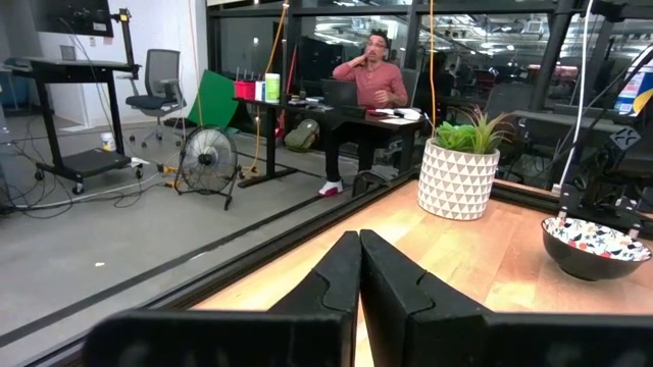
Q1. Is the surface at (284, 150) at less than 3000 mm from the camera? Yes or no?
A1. no

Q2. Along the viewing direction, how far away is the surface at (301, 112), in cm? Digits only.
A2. 226

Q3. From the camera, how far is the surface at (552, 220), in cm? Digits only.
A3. 50

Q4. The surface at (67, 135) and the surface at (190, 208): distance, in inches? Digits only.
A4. 84

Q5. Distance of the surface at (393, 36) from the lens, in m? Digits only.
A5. 3.29

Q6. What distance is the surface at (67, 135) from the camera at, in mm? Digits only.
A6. 3441

